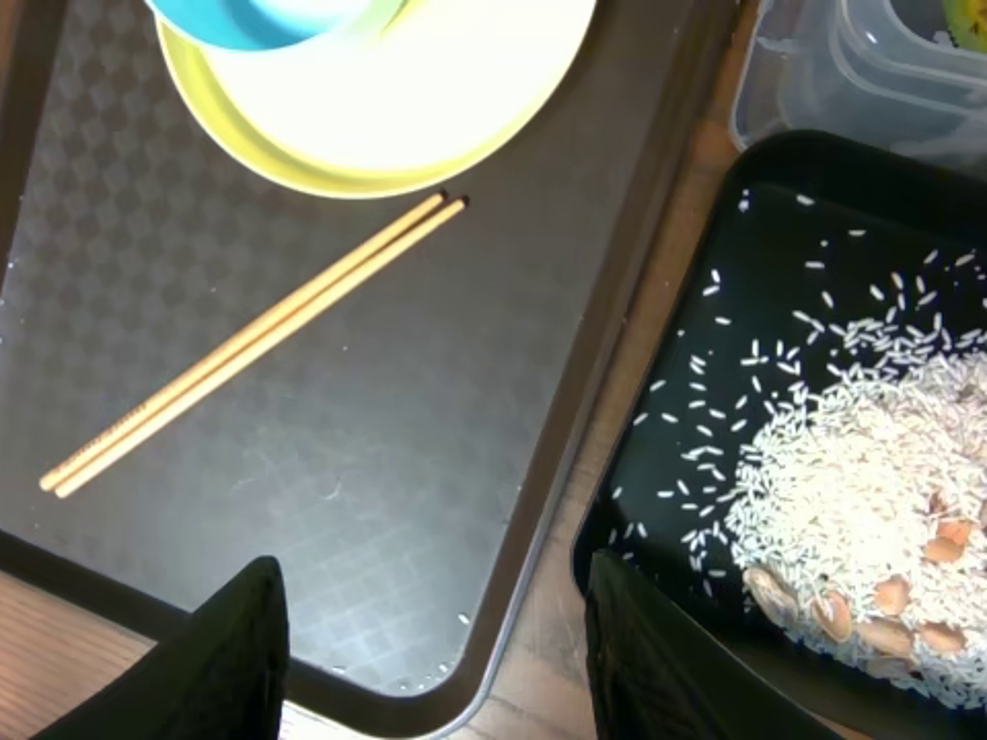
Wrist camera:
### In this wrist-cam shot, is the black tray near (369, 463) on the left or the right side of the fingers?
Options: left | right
left

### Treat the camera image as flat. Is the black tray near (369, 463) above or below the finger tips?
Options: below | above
above

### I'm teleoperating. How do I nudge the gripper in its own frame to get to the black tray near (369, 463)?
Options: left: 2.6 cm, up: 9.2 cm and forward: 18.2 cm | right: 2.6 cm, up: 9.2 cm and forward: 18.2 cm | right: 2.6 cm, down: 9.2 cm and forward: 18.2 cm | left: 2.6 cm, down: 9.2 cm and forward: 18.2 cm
left: 2.6 cm, down: 9.2 cm and forward: 18.2 cm

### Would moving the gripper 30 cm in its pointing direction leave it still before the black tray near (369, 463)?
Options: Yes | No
No

